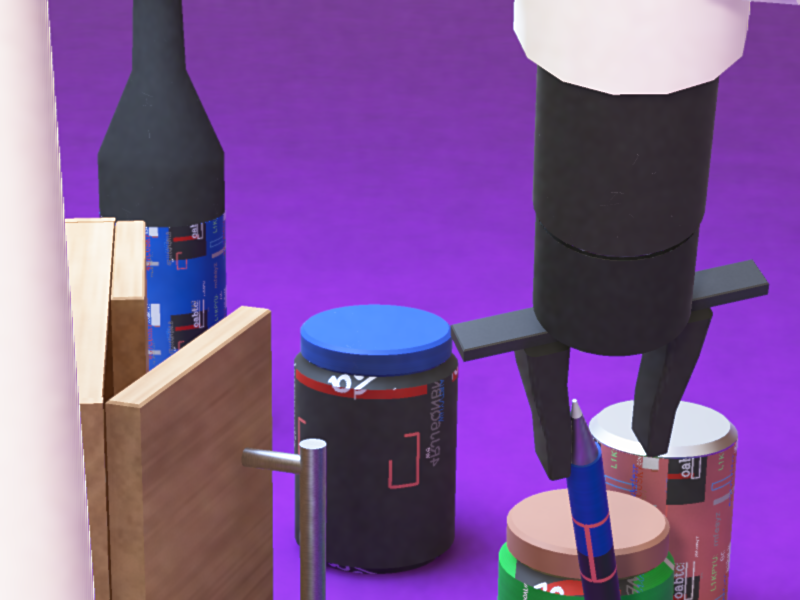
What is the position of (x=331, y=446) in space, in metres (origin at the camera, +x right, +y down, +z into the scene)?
(-0.036, 0.078, 1.079)

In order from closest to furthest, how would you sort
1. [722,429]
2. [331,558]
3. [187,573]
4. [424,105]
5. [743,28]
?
[743,28]
[187,573]
[722,429]
[331,558]
[424,105]

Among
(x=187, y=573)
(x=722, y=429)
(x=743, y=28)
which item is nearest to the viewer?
(x=743, y=28)

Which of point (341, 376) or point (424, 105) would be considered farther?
point (424, 105)

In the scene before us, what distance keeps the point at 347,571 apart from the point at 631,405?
0.18 meters

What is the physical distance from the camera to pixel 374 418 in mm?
1067

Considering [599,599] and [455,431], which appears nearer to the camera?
[599,599]

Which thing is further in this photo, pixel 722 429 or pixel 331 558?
pixel 331 558

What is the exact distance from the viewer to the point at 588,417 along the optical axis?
1.33m

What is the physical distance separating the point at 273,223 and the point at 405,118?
1.465ft

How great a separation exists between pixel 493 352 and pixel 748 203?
1.20 meters

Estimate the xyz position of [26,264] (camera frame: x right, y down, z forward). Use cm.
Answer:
(-6.1, -0.6, 33.3)

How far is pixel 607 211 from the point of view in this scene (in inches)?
25.79

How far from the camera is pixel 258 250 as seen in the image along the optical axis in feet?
5.57

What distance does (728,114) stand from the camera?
7.311ft

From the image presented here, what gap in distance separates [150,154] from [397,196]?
69.6 cm

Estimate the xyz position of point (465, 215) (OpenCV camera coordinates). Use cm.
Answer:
(5.8, -7.5, 181.1)

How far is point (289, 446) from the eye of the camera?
127.7cm

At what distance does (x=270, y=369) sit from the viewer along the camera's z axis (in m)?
0.86

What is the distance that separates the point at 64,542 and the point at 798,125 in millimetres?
1900

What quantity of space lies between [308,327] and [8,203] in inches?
30.35

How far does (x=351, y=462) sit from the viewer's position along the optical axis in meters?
1.08

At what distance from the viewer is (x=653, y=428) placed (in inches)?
29.68
